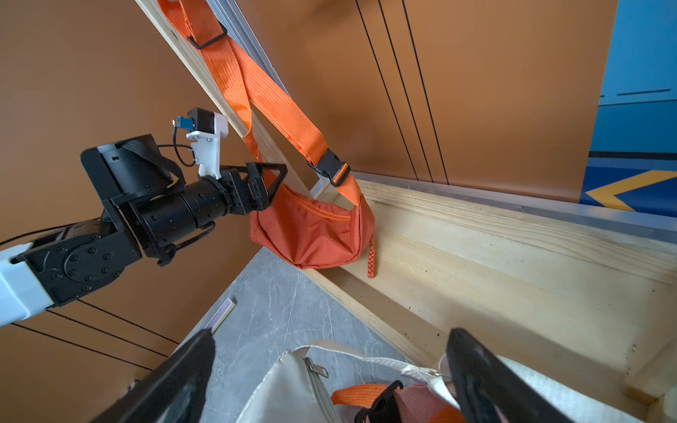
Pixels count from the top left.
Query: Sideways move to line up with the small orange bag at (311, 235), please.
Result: 42 mm to the left.
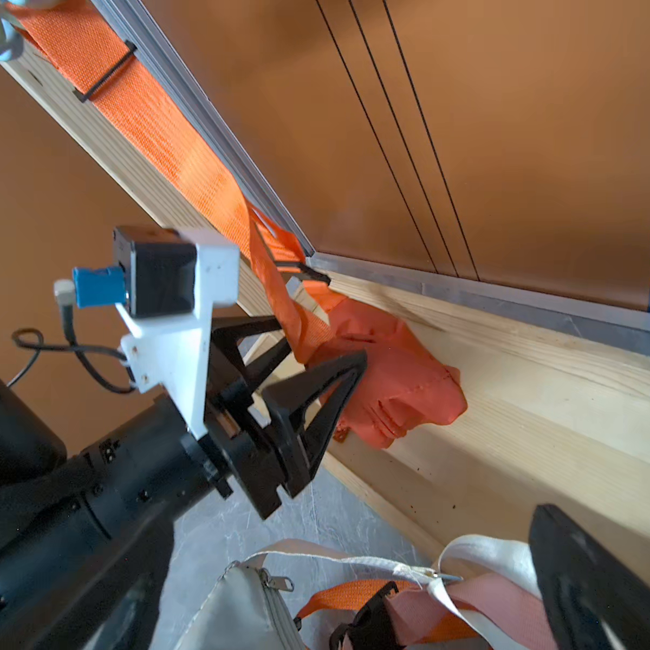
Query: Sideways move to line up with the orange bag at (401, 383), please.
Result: 33 mm to the right.
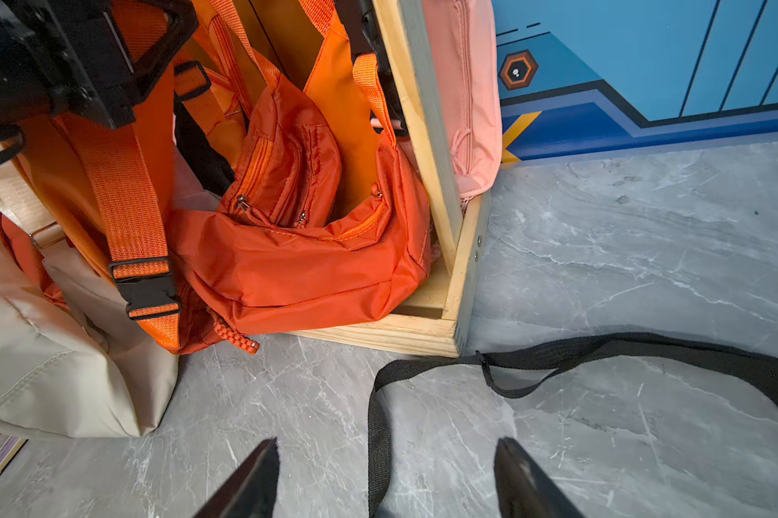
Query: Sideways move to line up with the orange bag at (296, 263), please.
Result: 96 mm to the left.
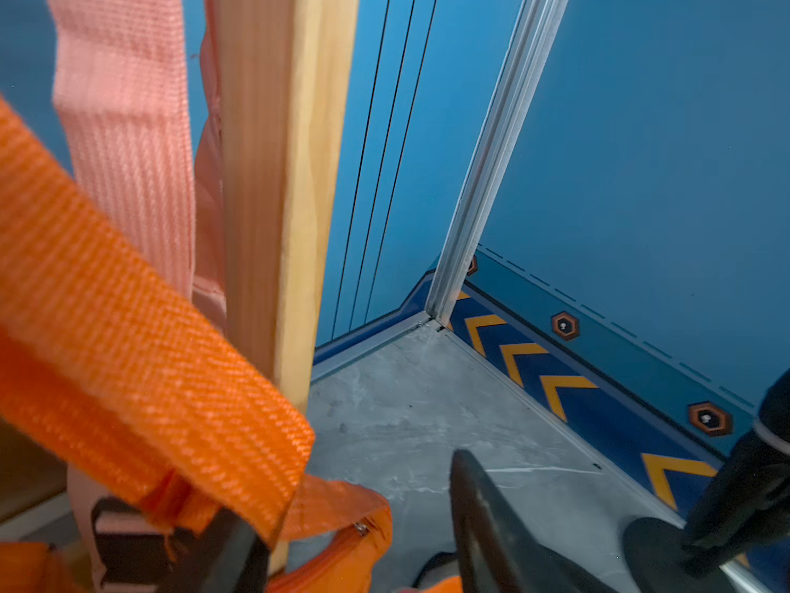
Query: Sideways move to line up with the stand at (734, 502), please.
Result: 339 mm to the right.
